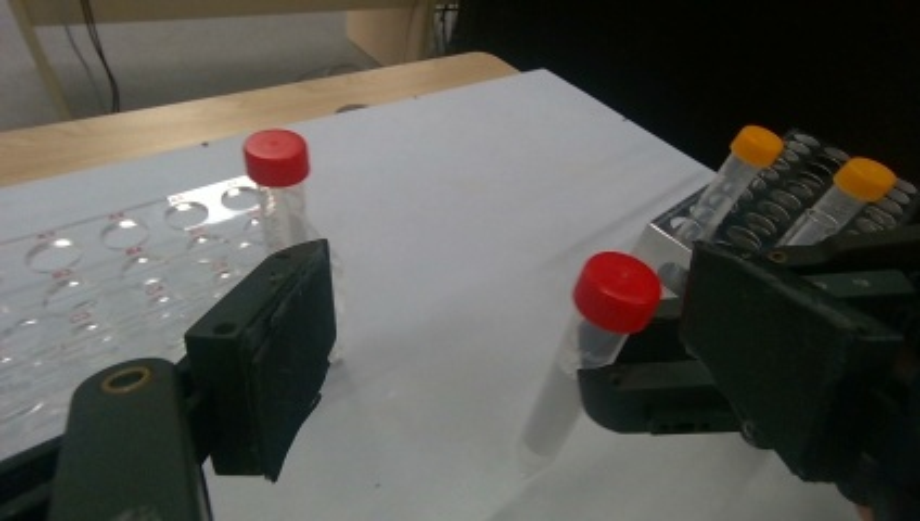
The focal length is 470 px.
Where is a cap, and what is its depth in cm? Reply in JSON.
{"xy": [864, 179], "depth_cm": 21.8}
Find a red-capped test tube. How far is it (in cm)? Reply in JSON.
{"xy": [617, 287], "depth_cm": 12.1}
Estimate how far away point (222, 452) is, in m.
0.067
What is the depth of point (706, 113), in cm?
93.0
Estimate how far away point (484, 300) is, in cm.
29.7
